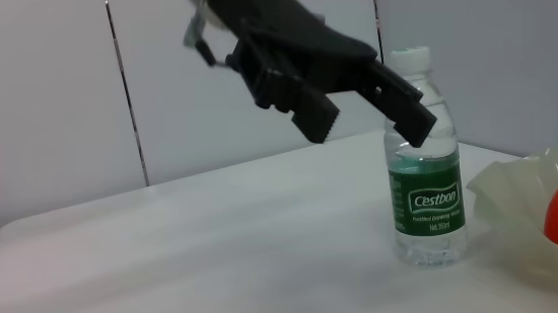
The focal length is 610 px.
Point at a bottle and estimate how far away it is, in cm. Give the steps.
Location: (425, 176)
Edge pixels: (386, 160), (459, 152)
Apparent size = √((459 - 386)² + (160 - 152)²) = 73 px
Physical size ≈ 5.8 cm
Distance = focal length × physical size / apparent size = 610 × 5.8 / 73 = 48.5 cm
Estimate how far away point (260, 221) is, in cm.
66.9
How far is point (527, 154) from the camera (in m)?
0.754
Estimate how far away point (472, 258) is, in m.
0.508
